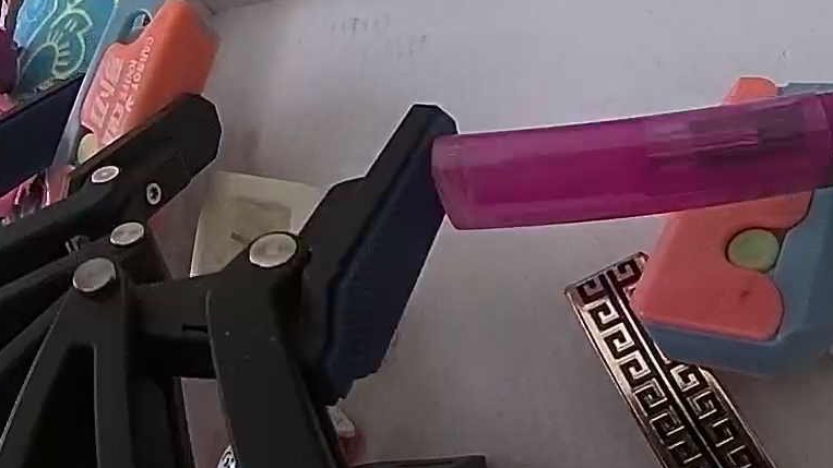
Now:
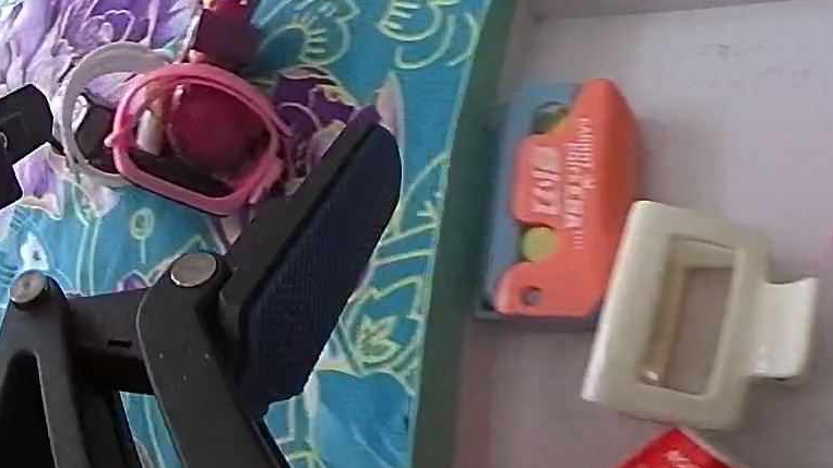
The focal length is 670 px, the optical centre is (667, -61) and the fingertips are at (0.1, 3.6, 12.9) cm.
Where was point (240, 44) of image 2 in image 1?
[4, 65]
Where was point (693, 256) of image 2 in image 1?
[257, 221]
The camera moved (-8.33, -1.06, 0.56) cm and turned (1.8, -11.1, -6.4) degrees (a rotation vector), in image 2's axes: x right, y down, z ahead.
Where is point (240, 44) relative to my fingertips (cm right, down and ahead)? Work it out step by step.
Match in image 1: (4, 65)
Lens distortion: significant, but it mostly cancels in the depth
Corrected for the turn = (4, 65) rotated by (-1.8, 11.1, 6.4) degrees = (211, 9)
Parallax in y = 9 - 44 = -35 px
Pixels from centre = 9 - (-61) = 70 px
Depth = (focal length * move down - pixels from centre * move ahead) / parallax = (670 * (-1.06) - 70 * 0.56) / (-35) = (-710.2 - 39.2) / (-35) = -749.4 / (-35) = 21.4 cm
Right of the camera ~ -16.1 cm
Down from the camera ~ 4.0 cm
Offset = (right, down, depth) - fingertips = (-16.1, 4.0, 21.4) - (0.1, 3.6, 12.9) = (-16.2, 0.4, 8.5) cm
Between the fingers? no
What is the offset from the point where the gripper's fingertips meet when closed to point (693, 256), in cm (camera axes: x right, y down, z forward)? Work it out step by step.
Match in image 1: (257, 221)
Lens distortion: too large to triangulate
Estimated depth ~ 14.3 cm
Right of the camera ~ 0.6 cm
Down from the camera ~ 7.4 cm
Offset = (right, down, depth) - fingertips = (0.6, 7.4, 14.3) - (0.1, 3.6, 12.9) = (0.5, 3.8, 1.4) cm
Between the fingers? no
